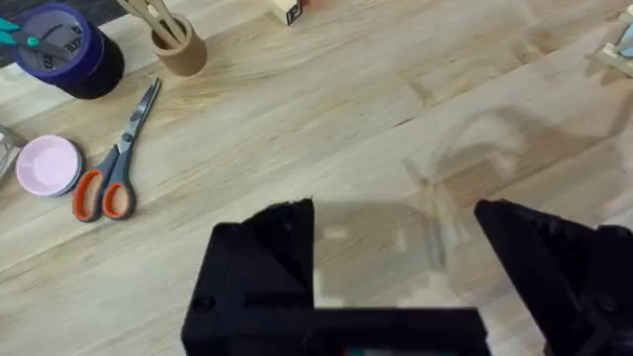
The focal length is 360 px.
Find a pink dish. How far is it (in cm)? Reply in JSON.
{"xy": [47, 163], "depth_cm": 47.4}
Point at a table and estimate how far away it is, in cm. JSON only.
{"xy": [346, 119], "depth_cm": 48.4}
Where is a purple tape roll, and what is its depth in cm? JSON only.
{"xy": [64, 44], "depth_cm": 43.6}
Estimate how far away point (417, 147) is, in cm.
47.5
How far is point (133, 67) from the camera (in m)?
0.51
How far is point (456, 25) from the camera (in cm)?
50.3
